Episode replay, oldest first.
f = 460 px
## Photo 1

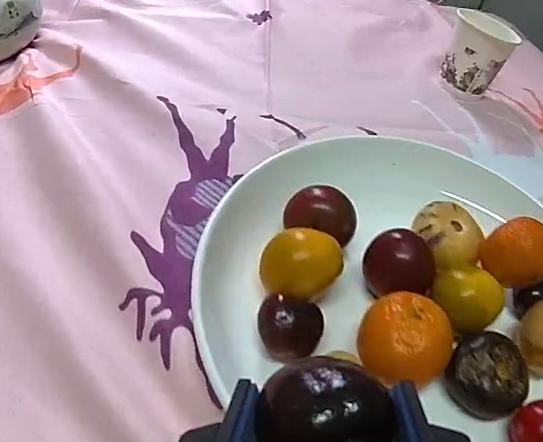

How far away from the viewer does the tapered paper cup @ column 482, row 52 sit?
398 millimeters
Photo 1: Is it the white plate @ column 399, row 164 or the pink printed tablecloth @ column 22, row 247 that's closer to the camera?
the pink printed tablecloth
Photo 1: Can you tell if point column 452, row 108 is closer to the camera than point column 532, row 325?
no
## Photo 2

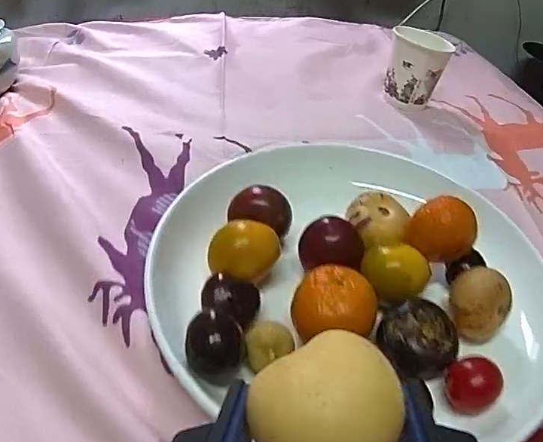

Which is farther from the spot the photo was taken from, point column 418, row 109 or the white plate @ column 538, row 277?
point column 418, row 109
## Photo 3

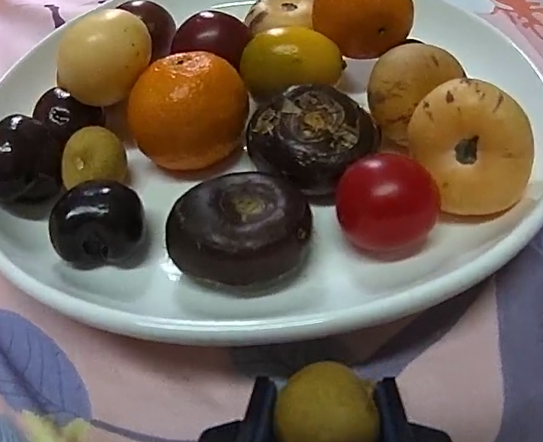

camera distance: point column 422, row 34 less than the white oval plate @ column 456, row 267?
no
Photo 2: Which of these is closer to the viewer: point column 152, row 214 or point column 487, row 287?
point column 487, row 287
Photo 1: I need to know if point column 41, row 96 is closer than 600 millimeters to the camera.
yes
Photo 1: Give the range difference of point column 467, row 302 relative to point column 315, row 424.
117 millimeters
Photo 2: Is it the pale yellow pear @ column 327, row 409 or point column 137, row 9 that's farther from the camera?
point column 137, row 9
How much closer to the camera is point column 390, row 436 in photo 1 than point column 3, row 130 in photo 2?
296 millimeters
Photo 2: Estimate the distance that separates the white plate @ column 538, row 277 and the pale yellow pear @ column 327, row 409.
244 millimeters
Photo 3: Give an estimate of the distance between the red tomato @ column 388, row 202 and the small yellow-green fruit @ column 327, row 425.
66 millimeters
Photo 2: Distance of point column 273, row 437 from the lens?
96 millimeters
